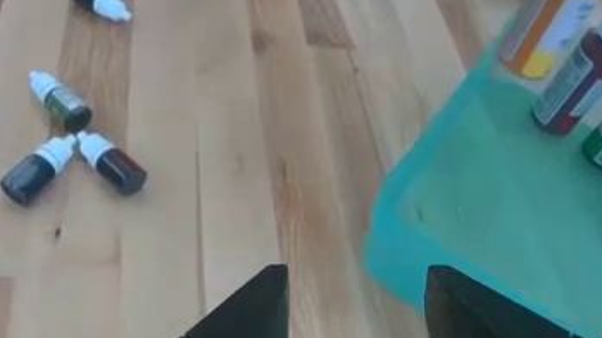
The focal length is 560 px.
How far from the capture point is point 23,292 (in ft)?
0.919

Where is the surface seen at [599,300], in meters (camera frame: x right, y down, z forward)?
(0.187, 0.083, 0.345)

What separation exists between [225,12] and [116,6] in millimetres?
83

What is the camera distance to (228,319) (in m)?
0.079

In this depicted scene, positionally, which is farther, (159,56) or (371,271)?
(159,56)

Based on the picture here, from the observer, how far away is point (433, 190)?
37.5cm

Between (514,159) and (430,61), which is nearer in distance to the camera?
(514,159)

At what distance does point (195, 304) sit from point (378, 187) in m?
0.143

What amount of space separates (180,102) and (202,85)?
0.077ft

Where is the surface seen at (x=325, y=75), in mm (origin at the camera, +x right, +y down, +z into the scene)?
(18, -70, 424)

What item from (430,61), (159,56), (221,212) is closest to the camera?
(221,212)

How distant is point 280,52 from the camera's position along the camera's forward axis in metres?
0.430

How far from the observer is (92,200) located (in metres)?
0.320

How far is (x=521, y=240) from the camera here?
0.363 m

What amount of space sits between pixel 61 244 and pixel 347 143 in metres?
0.191

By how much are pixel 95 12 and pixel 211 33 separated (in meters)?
0.085

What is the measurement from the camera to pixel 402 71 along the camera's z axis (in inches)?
17.52

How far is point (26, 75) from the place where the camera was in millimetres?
367

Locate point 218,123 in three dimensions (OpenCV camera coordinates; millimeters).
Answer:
(-55, -30, 375)

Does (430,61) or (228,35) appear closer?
(228,35)

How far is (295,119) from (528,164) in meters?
0.174

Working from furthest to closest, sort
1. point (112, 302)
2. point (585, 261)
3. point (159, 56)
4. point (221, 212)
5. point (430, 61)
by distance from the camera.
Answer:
point (430, 61)
point (159, 56)
point (585, 261)
point (221, 212)
point (112, 302)

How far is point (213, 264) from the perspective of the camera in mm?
310
